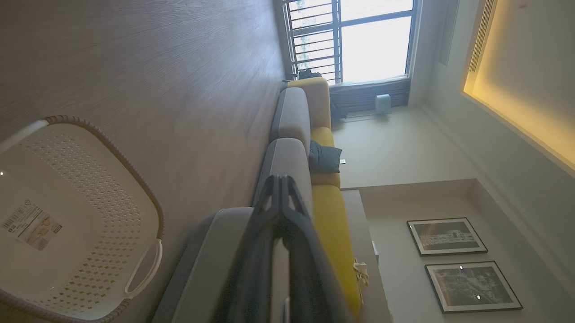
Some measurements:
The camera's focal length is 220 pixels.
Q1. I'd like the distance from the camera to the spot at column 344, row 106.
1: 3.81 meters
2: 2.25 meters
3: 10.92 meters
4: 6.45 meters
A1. 1

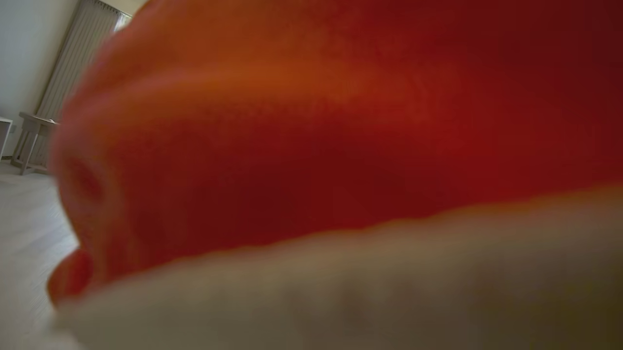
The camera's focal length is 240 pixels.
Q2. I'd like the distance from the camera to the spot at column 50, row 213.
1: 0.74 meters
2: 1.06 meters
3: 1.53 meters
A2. 3

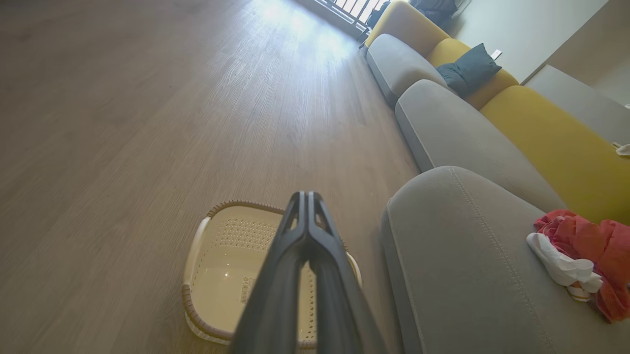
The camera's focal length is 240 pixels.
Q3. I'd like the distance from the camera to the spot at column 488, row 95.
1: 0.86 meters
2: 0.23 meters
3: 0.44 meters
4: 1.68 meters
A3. 4

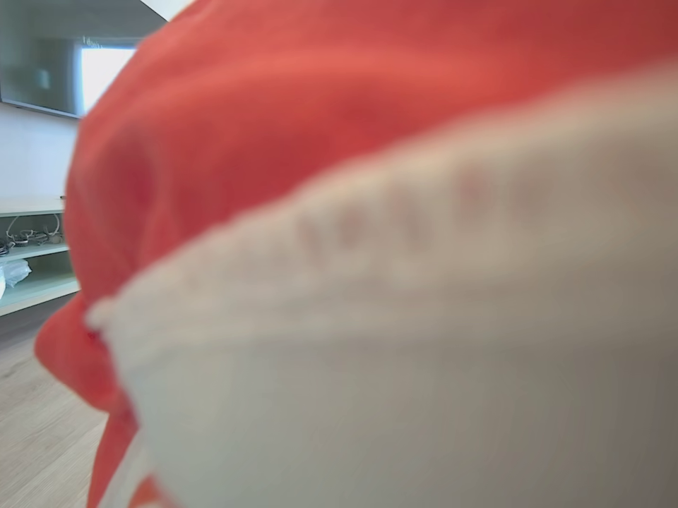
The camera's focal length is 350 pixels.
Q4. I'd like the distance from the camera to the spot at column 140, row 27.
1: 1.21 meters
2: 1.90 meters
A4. 2

